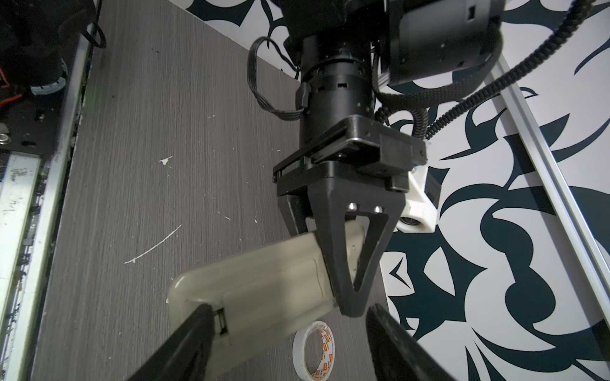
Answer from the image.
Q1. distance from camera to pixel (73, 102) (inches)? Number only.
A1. 11.0

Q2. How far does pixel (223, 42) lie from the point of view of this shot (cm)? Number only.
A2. 48.8

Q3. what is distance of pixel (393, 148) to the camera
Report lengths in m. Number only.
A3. 0.118

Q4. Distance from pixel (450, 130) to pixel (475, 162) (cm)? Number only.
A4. 10.7

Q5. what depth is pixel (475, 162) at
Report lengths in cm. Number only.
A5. 55.9

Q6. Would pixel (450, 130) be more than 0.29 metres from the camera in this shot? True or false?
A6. True

